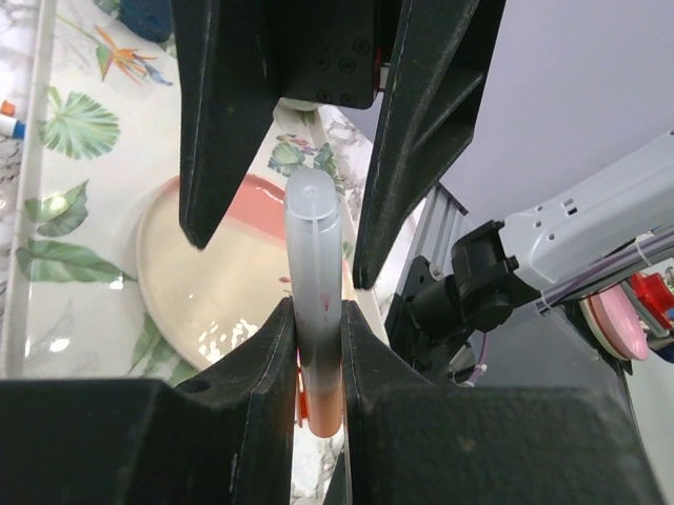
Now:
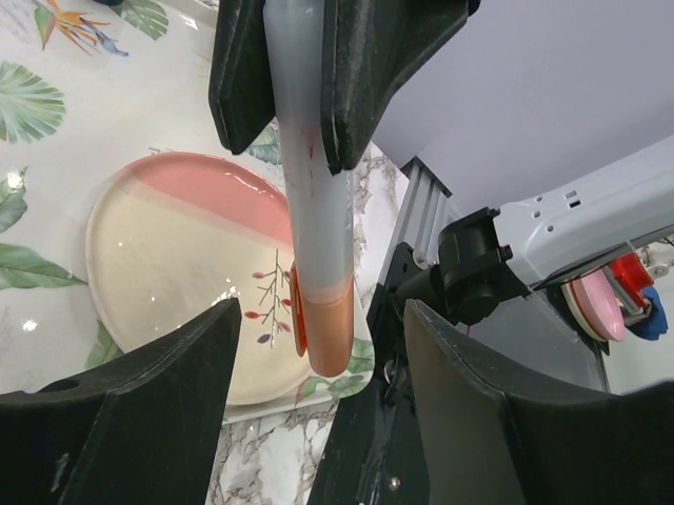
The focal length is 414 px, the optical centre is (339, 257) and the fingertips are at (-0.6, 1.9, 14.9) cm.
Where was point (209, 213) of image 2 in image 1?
[240, 222]
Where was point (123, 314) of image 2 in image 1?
[167, 308]
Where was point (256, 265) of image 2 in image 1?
[282, 270]
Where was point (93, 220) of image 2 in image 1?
[143, 225]
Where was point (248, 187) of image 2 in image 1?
[274, 200]
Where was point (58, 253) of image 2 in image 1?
[112, 253]
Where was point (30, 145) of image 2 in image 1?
[90, 161]
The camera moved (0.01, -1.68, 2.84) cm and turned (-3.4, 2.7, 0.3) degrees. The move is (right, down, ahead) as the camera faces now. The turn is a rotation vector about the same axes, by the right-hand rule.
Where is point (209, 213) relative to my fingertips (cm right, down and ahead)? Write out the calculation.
In image 1: (240, 222)
Lens distortion: small
Corrected for the turn = (240, 222) rotated by (3.4, -2.7, -0.3) degrees = (218, 197)
Disparity in y = 197 - 213 = -16 px
Pixels from centre = 197 - 257 = -60 px
Depth = (focal length × move down - pixels from centre × move ahead) / disparity = (414 × (-1.68) - (-60) × 2.84) / (-16) = (-695.52 - (-170.4)) / (-16) = -525.12 / (-16) = 32.8 cm
Right of the camera = (x - centre x) × depth / focal length = (209 - 339) × 32.8 / 414 = -10.3 cm
Down from the camera = (y - centre y) × depth / focal length = (213 - 257) × 32.8 / 414 = -3.5 cm
Offset = (right, down, depth) - fingertips = (-10.3, -3.5, 32.8) - (-0.6, 1.9, 14.9) = (-9.7, -5.4, 17.9) cm
Is that point where the fingertips would close? no
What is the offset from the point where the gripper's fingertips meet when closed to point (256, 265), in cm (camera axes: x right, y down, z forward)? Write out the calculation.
In image 1: (282, 270)
Lens distortion: small
Corrected for the turn = (282, 270) rotated by (3.4, -2.7, -0.3) degrees = (262, 246)
Disparity in y = 246 - 265 = -19 px
Pixels from centre = 246 - 257 = -11 px
Depth = (focal length × move down - pixels from centre × move ahead) / disparity = (414 × (-1.68) - (-11) × 2.84) / (-19) = (-695.52 - (-31.24)) / (-19) = -664.28 / (-19) = 35.0 cm
Right of the camera = (x - centre x) × depth / focal length = (256 - 339) × 35.0 / 414 = -7.0 cm
Down from the camera = (y - centre y) × depth / focal length = (265 - 257) × 35.0 / 414 = 0.7 cm
Offset = (right, down, depth) - fingertips = (-7.0, 0.7, 35.0) - (-0.6, 1.9, 14.9) = (-6.4, -1.2, 20.1) cm
Is that point where the fingertips would close? no
